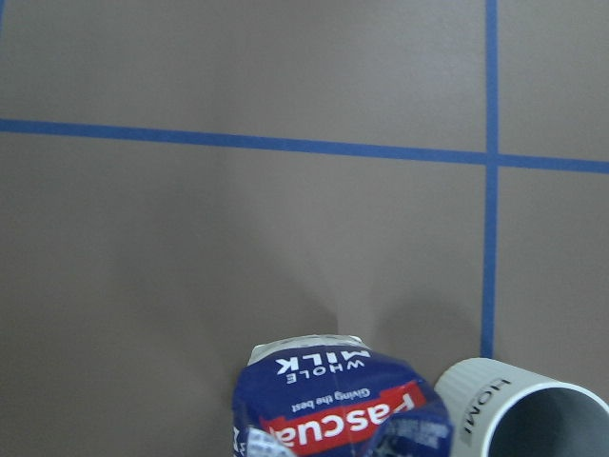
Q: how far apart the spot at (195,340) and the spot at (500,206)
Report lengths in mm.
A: Roughly 257mm.
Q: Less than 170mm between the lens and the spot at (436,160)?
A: Nope.
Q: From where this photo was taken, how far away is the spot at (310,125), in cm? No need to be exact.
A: Roughly 35cm.
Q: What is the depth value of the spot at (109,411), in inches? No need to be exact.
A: Roughly 13in.
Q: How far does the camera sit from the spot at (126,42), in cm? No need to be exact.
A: Roughly 35cm.
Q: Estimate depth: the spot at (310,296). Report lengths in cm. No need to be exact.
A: Roughly 33cm.
